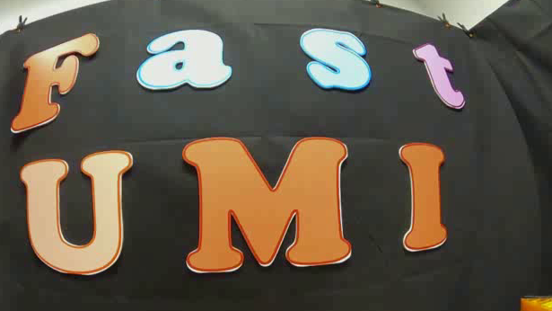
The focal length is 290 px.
### What's the distance to the spot at pixel (287,239) from the camera position? (Unit: centimetres)
About 61.6 centimeters.

### What's the distance to the spot at pixel (465,149) from the camera position? (Unit: centimetres)
About 82.0 centimeters.

### What's the distance to the spot at pixel (22,187) from the camera position? (Unit: centimetres)
About 52.6 centimeters.

### What's the distance to the spot at pixel (276,303) from the camera position? (Unit: centimetres)
About 57.9 centimeters.

### What's the distance to the spot at pixel (124,196) from the camera position? (Unit: centimetres)
About 57.0 centimeters.

### What's the distance to the spot at pixel (442,129) from the camera position? (Unit: centimetres)
About 81.3 centimeters.

